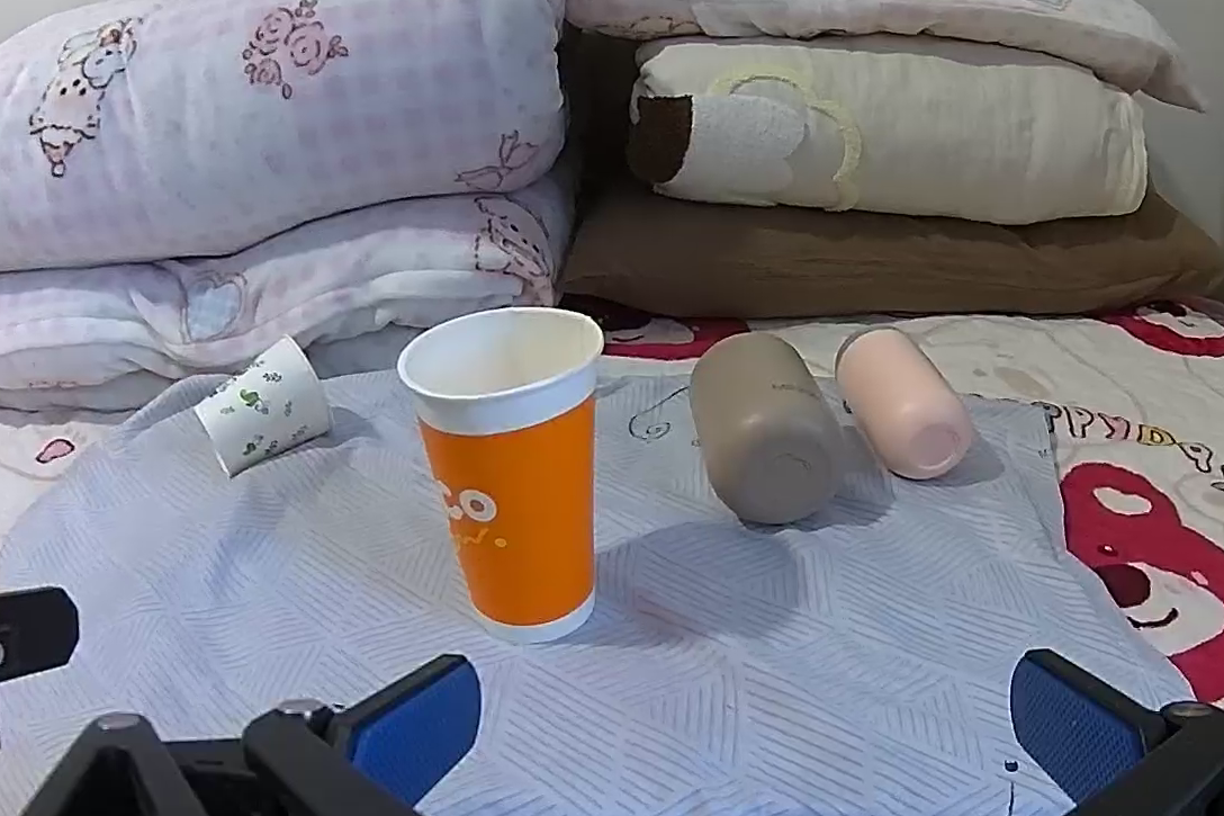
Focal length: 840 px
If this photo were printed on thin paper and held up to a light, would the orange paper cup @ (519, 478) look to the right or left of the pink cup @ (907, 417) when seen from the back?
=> Right.
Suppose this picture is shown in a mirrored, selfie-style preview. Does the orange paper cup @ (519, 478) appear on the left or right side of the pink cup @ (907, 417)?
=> Right.
